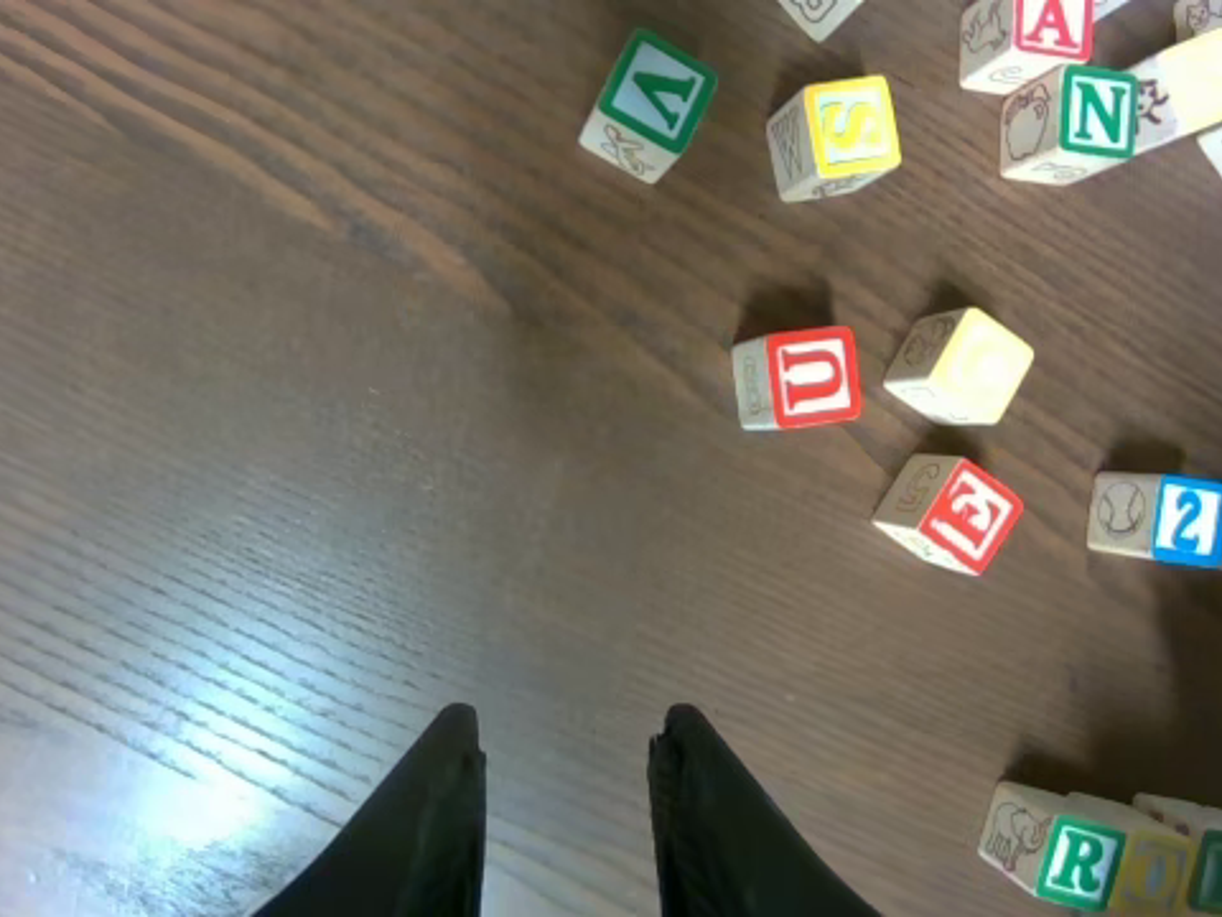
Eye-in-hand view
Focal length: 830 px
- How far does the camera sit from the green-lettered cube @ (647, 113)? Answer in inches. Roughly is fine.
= 10
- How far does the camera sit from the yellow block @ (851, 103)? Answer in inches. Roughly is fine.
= 10
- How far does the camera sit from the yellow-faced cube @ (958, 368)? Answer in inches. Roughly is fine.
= 11
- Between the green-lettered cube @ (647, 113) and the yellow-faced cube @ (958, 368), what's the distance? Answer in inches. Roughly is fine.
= 5
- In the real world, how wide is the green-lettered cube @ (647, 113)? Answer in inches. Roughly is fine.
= 1
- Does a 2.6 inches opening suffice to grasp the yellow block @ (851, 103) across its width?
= Yes
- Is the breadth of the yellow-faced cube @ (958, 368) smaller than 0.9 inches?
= No
